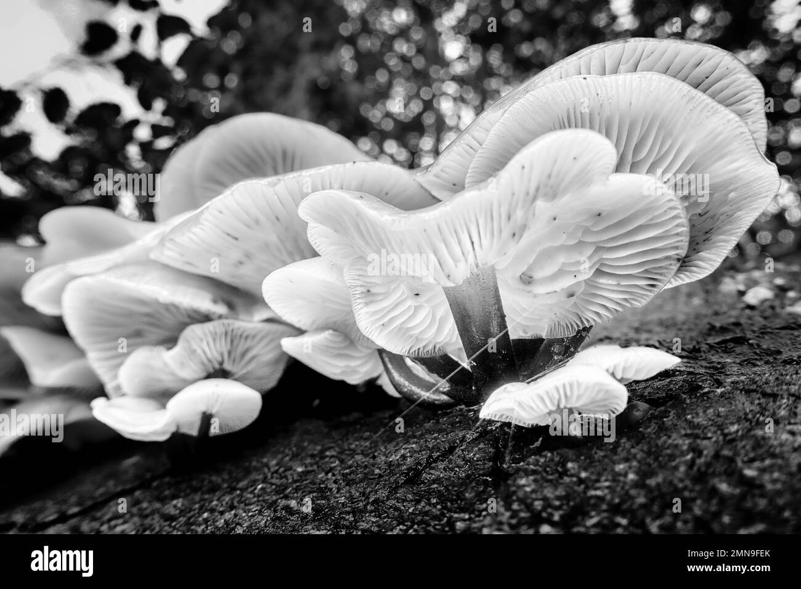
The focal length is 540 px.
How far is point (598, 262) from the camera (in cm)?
8.5
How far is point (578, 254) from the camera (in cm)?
8.3
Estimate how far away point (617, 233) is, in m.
0.080
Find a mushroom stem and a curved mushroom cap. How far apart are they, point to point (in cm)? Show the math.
Mushroom stem: at (482, 332), depth ≈ 8.6 cm
Curved mushroom cap: at (517, 232), depth ≈ 7.9 cm
Difference in the image plane ≈ 1.5 cm
Depth difference = 8.6 − 7.9 = 0.7 cm
Straight-line distance = √(difference in the image plane² + depth difference²) = √(1.5² + 0.7²) = 1.7 cm
